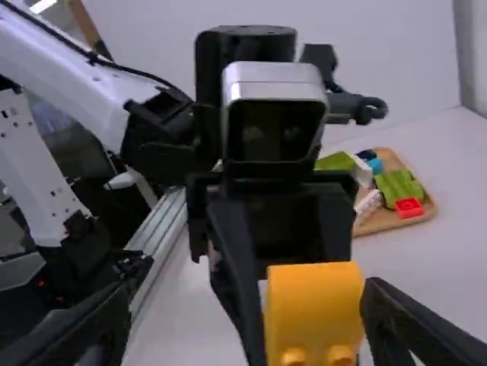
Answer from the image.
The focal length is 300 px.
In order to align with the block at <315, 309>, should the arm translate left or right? right
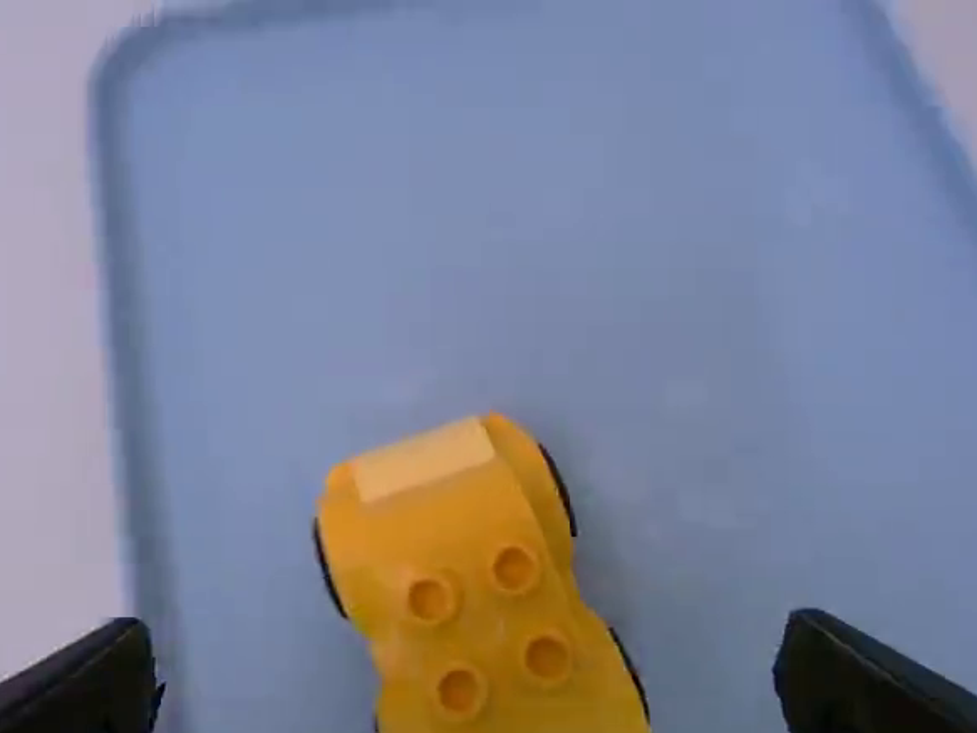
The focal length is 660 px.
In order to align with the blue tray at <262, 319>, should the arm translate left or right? left
